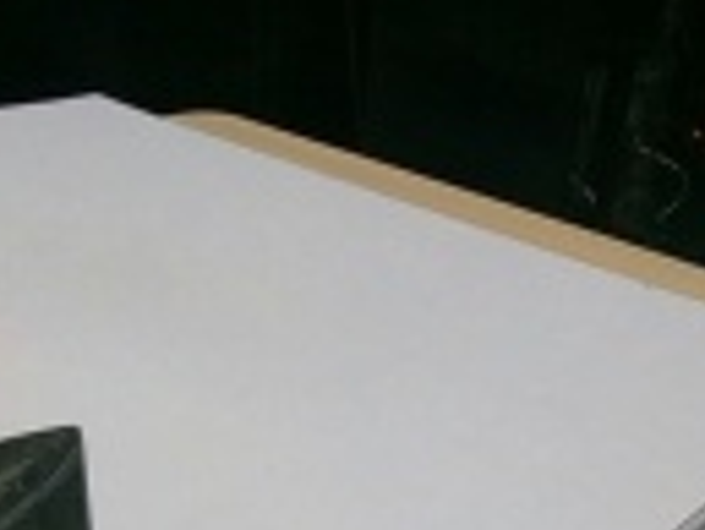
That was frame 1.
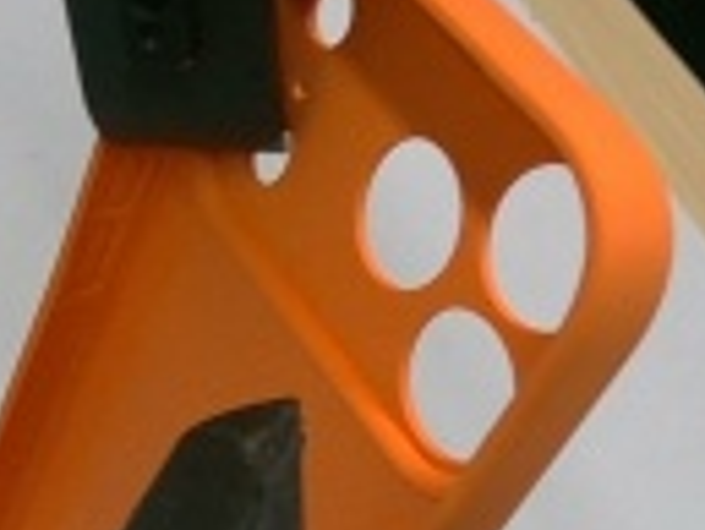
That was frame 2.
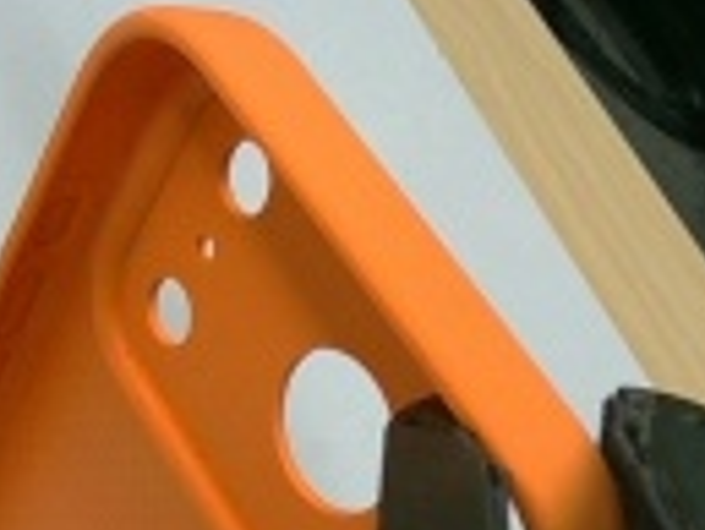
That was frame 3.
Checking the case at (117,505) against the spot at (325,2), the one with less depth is the case at (117,505).
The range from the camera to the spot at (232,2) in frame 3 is 0.50 metres.
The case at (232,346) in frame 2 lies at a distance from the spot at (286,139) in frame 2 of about 0.03 metres.
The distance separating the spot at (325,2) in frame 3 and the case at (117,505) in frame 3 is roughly 0.42 metres.
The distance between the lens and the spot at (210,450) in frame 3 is 0.12 metres.
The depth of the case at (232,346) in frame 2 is 0.16 metres.
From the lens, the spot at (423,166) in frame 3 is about 0.48 metres away.
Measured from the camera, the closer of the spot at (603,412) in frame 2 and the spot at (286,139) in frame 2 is the spot at (286,139) in frame 2.
